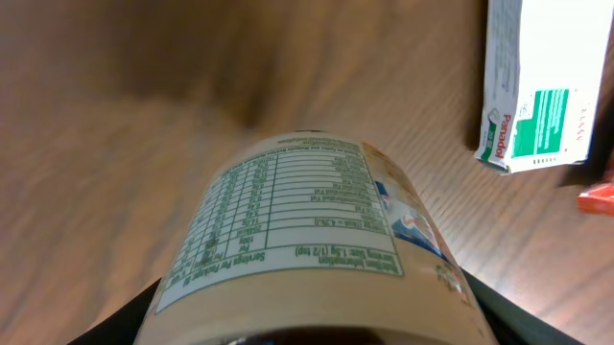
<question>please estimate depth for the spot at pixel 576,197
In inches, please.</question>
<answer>7.7 in</answer>
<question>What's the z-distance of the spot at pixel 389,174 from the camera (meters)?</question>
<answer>0.082 m</answer>
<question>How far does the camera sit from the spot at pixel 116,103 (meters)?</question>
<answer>0.155 m</answer>
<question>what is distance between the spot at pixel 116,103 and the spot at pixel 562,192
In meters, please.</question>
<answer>0.264 m</answer>
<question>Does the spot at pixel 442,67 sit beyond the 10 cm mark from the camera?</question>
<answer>yes</answer>
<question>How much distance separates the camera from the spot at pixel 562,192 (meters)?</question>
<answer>0.194 m</answer>
